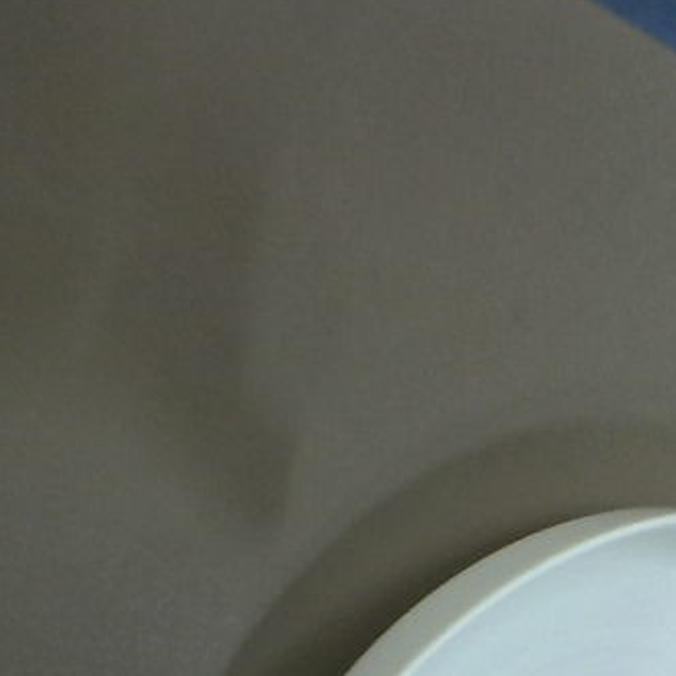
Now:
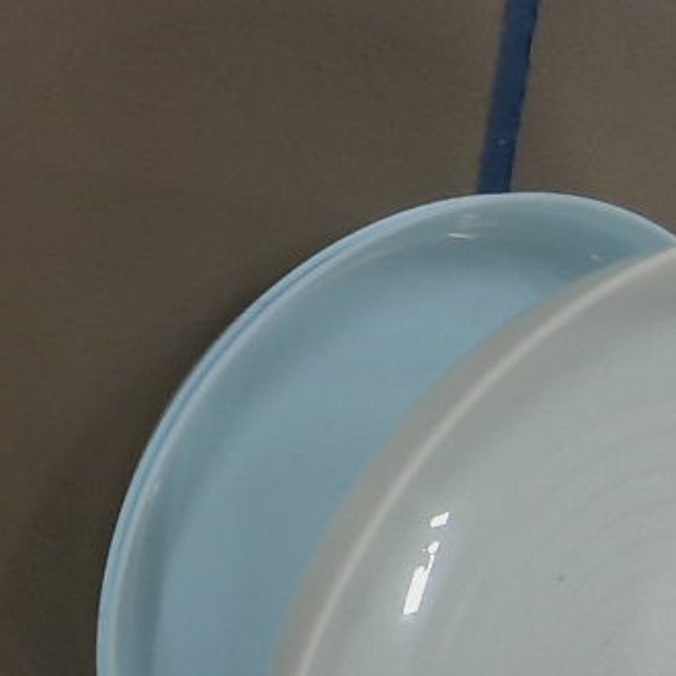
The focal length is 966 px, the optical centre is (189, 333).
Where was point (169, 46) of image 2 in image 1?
out of view
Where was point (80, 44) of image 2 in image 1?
out of view
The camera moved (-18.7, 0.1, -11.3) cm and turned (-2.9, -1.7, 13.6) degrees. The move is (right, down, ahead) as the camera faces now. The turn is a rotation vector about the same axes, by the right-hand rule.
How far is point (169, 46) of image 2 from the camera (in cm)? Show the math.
Same point in image 1: out of view, so can't triangulate
Depth ≈ 19.6 cm
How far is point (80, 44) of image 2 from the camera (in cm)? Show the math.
Same point in image 1: out of view, so can't triangulate
Depth ≈ 18.9 cm
